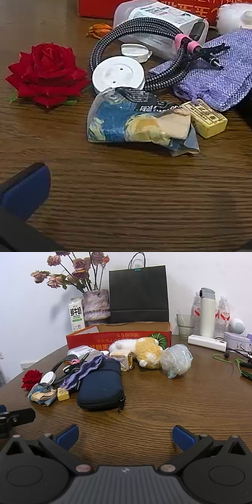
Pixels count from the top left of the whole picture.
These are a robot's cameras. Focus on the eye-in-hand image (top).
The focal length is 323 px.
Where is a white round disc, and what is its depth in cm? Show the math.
Position in the image: (118, 74)
Edges: (91, 76), (143, 70)
Apparent size = sqrt((143 - 91)^2 + (76 - 70)^2) = 52 px
True size: about 4.1 cm
Depth = focal length * true size / apparent size = 323 * 4.1 / 52 = 25.5 cm
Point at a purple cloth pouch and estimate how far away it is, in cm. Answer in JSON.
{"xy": [225, 70], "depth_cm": 25.5}
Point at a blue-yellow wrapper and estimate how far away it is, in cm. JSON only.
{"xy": [135, 126], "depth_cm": 19.8}
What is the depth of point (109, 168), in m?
0.19
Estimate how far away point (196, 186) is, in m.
0.19
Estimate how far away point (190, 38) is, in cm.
29.5
